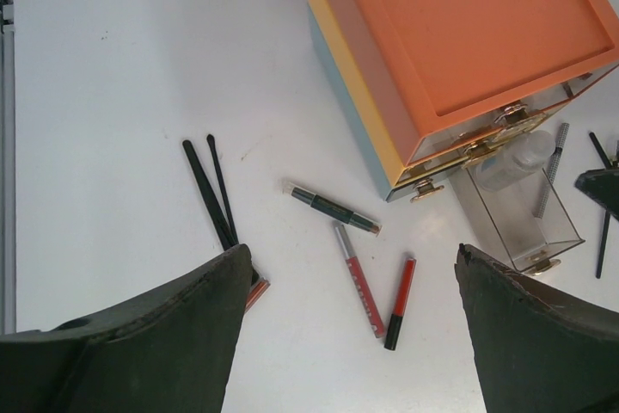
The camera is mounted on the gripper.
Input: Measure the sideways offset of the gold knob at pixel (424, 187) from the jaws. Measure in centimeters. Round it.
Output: 8 centimeters to the right
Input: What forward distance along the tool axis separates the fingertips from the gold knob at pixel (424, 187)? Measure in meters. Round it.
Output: 0.20 meters
